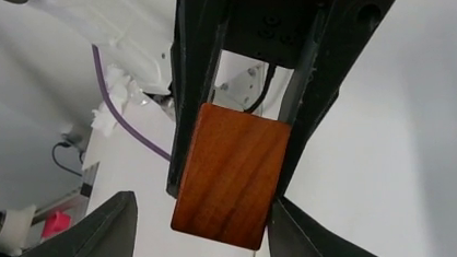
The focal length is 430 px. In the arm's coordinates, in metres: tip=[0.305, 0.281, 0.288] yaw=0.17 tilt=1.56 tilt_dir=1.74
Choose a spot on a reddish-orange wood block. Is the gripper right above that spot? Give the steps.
Reddish-orange wood block: pixel (237, 148)
Where the gripper would land: (197, 205)
Offset right in the image ≈ 0.025 m
Offset up in the image ≈ 0.008 m
Image right, in the arm's axes = (cos(yaw), sin(yaw)) = (cos(0.17), sin(0.17)) = (0.986, 0.169)
Image up, in the arm's axes = (-sin(yaw), cos(yaw)) = (-0.169, 0.986)
Move = offset right * image right + offset up * image up = 0.025 * (0.986, 0.169) + 0.008 * (-0.169, 0.986) = (0.023, 0.012) m
Target = tip + move = (0.305, 0.281) + (0.023, 0.012) = (0.328, 0.293) m
Distance to move = sqrt(0.023^2 + 0.012^2) = 0.026 m
Lined up (within 0.02 m)? 0.026 >= 0.02, so no
